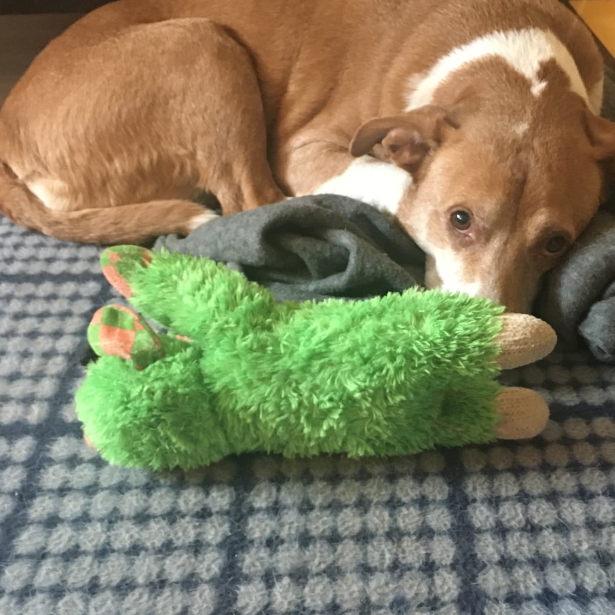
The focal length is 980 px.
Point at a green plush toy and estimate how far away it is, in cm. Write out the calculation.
Pixel: (296, 370)
Edge pixels: (93, 364), (545, 354)
Size in the image = √((545 − 93)² + (364 − 354)²) = 452 px
Real size ≈ 31.7 cm
Depth = focal length × real size / size in the image = 980 × 31.7 / 452 = 68.7 cm
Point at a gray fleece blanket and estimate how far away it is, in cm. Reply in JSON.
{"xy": [585, 295], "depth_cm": 80.0}
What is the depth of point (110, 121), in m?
0.97
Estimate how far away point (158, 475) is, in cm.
71.9
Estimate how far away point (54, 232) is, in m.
0.96
